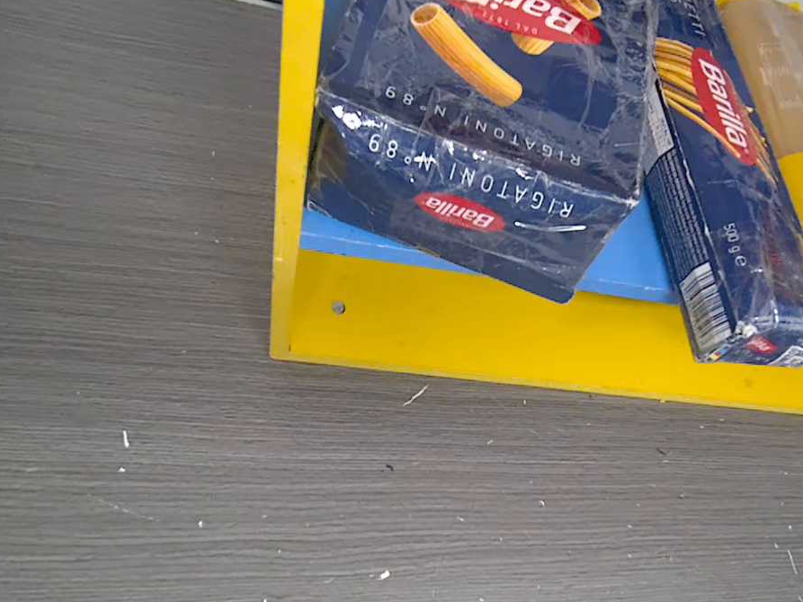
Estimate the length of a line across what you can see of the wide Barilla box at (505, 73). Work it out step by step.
Physical span ≈ 13.8 cm
Opposite edges: (346, 13), (644, 126)
Span in the image = √((644 − 346)² + (126 − 13)²) = 319 px
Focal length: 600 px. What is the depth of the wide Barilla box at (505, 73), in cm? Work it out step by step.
Distance from the camera = focal length × physical span ÷ span in the image = 600 × 13.8 ÷ 319 = 26.0 cm
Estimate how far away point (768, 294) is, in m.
0.294
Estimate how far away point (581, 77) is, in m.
0.276
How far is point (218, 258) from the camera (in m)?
0.428
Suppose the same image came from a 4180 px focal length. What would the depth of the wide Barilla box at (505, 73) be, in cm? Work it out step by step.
Distance from the camera = focal length × physical span ÷ span in the image = 4180 × 13.8 ÷ 319 = 180.8 cm
